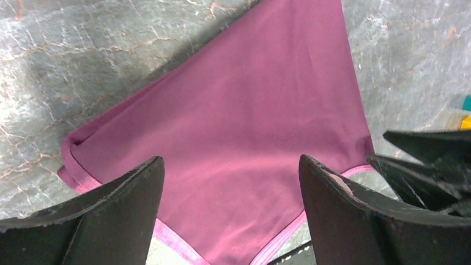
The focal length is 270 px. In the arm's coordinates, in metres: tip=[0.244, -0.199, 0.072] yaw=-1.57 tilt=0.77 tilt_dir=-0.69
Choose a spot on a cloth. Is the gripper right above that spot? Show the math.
Cloth: at (255, 106)
Going straight down, the gripper lands at: (186, 131)
Offset right in the picture ≈ 0.064 m
Offset up in the picture ≈ 0.011 m
Picture right, in the arm's axes = (cos(yaw), sin(yaw)) = (cos(-1.57), sin(-1.57)) = (0.001, -1.000)
Picture up, in the arm's axes = (-sin(yaw), cos(yaw)) = (1.000, 0.001)
Move = offset right × picture right + offset up × picture up = 0.064 × (0.001, -1.000) + 0.011 × (1.000, 0.001) = (0.011, -0.064) m
New position = tip + move = (0.244, -0.199) + (0.011, -0.064) = (0.255, -0.263) m
Distance to move = √(0.011² + (-0.064)²) = 0.065 m
Lined up (within 0.02 m)? 0.065 ≥ 0.02, so no
